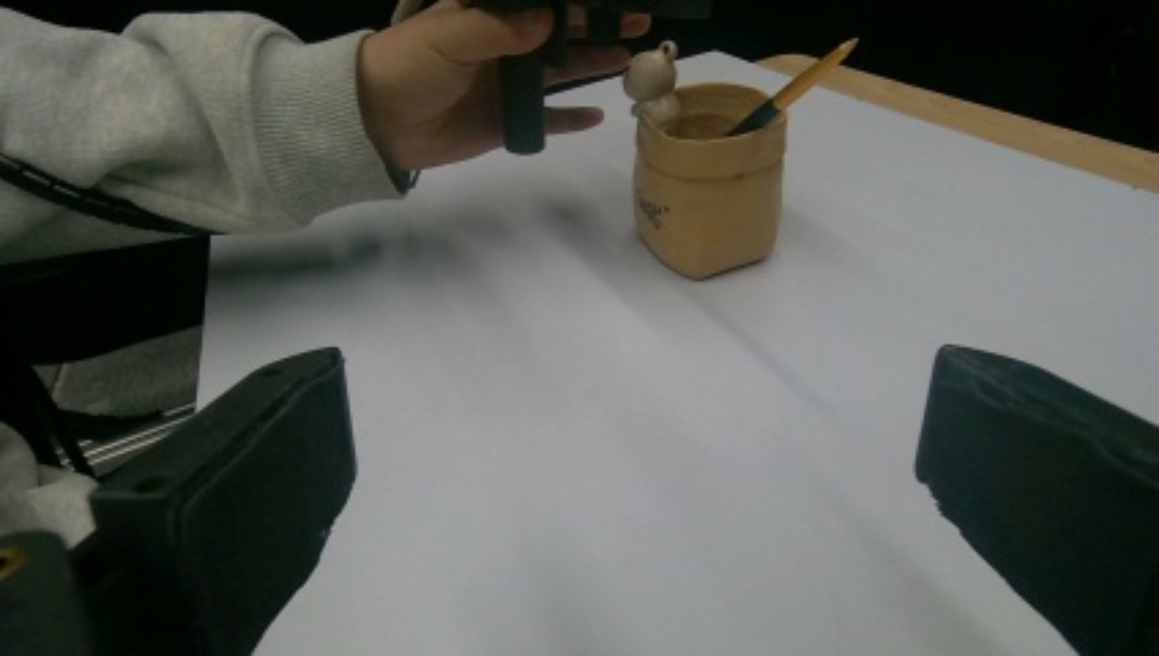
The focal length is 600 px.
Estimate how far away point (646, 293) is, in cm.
31.1
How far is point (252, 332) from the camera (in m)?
0.321
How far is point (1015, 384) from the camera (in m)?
0.072
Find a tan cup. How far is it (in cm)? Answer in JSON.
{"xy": [709, 176], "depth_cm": 27.5}
